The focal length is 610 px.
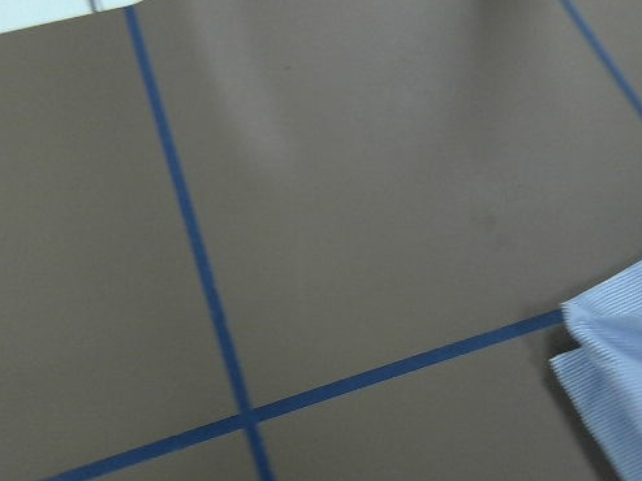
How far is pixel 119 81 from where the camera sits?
0.539 metres

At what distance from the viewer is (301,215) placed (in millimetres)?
477

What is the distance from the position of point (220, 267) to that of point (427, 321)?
159mm

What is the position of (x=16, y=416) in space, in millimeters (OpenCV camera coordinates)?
(-206, 119, 407)

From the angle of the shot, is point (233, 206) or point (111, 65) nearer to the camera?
point (233, 206)

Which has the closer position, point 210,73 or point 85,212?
point 85,212

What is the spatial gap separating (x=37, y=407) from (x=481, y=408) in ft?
0.992

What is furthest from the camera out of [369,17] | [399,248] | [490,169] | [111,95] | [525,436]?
[369,17]

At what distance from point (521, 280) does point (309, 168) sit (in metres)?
0.189

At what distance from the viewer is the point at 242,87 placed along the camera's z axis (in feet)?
1.757

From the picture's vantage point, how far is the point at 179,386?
0.417 m

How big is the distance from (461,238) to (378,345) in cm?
10.9

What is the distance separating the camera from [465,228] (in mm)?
471

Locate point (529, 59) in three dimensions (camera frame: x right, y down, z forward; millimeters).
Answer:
(187, -163, 548)

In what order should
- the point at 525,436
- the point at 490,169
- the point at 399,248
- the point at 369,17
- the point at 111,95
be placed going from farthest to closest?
the point at 369,17, the point at 111,95, the point at 490,169, the point at 399,248, the point at 525,436

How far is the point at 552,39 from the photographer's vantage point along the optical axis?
55.9 cm

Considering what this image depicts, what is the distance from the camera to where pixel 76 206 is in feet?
1.585

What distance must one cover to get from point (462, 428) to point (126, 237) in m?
0.285

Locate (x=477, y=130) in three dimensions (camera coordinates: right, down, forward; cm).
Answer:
(13.2, -9.3, 51.3)

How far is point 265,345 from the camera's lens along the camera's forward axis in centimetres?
43.0

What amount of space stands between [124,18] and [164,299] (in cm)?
28.6

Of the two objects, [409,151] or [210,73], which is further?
[210,73]

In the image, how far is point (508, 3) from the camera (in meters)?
0.580
